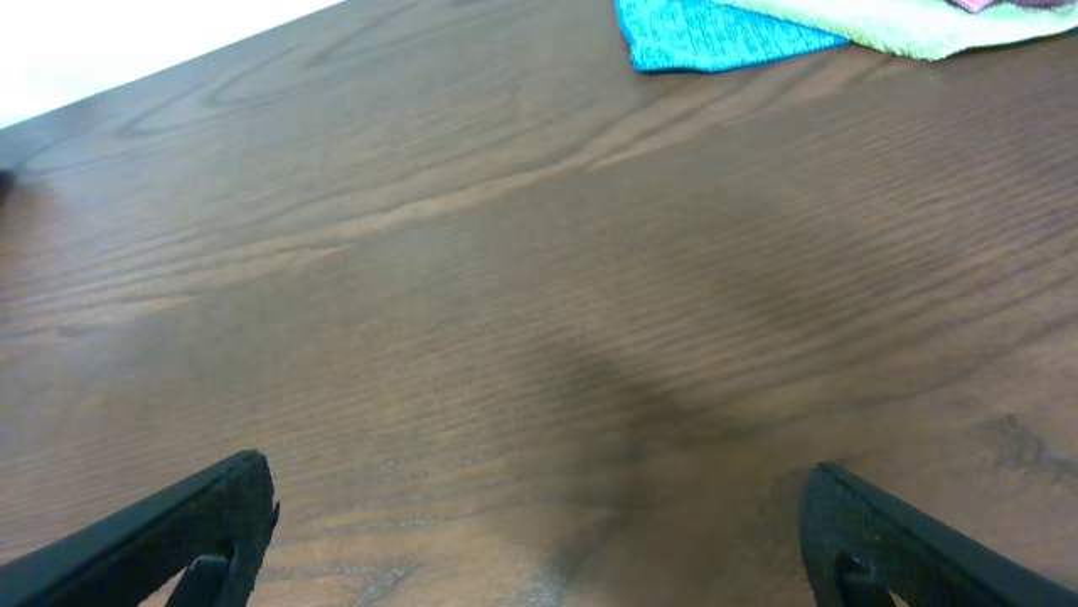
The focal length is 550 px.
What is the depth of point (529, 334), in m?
0.248
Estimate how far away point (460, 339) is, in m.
0.257
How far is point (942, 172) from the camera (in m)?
0.239
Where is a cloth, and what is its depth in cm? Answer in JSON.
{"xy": [686, 34], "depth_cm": 33.5}
